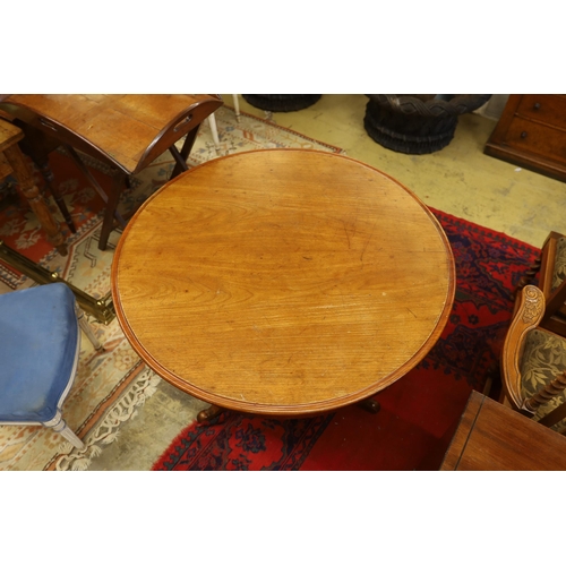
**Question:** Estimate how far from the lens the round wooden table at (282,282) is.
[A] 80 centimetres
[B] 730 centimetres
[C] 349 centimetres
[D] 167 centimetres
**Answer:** D

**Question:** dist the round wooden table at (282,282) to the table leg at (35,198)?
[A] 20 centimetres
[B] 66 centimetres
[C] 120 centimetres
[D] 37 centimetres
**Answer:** C

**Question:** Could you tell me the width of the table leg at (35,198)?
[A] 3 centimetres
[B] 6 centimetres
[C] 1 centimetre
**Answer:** B

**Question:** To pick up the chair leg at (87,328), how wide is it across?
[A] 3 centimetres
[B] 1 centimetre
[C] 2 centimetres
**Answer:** A

